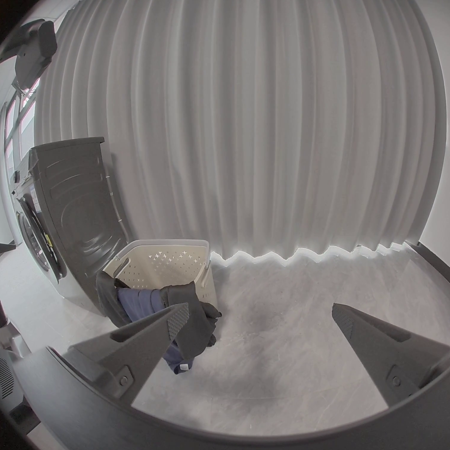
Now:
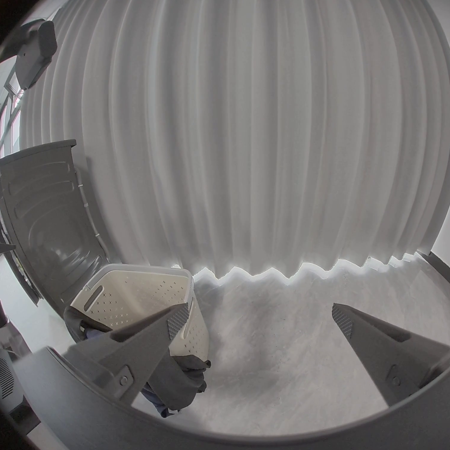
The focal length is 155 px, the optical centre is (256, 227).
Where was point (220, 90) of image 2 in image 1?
[230, 102]
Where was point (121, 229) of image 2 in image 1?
[139, 218]
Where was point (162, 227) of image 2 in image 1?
[176, 216]
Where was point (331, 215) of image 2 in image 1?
[321, 204]
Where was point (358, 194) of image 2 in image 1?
[343, 187]
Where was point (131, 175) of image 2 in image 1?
[153, 169]
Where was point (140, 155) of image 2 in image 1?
[161, 153]
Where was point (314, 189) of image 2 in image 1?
[305, 182]
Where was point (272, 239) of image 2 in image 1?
[271, 225]
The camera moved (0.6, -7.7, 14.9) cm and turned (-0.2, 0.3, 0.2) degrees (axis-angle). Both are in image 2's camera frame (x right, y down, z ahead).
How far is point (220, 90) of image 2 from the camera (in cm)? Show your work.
Same point in image 1: (230, 102)
Lens distortion: too large to triangulate
Depth ≈ 45.6 cm
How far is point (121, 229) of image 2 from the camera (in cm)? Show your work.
Same point in image 1: (139, 218)
Lens distortion: too large to triangulate
Depth ≈ 72.4 cm
